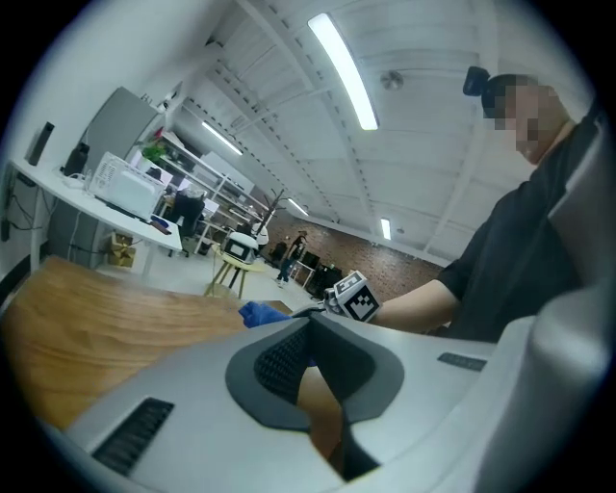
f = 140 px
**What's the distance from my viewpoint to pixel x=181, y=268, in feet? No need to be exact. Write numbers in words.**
six feet

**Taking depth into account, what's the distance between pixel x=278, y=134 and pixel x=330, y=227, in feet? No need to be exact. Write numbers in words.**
eleven feet

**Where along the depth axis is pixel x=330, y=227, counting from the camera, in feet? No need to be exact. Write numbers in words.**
seventeen feet

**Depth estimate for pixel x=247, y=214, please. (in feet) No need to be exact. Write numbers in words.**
fourteen feet

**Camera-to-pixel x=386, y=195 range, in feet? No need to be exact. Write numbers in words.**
nine feet

